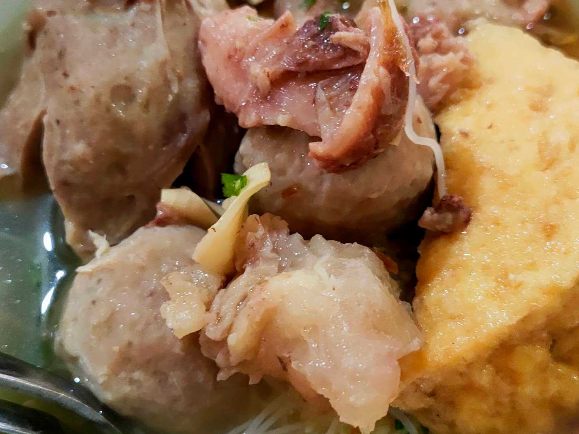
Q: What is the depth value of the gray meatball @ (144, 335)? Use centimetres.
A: ~18.3 centimetres
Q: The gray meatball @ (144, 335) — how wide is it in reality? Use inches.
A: ~1.5 inches
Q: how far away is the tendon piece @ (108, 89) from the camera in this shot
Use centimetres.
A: ~18.8 centimetres
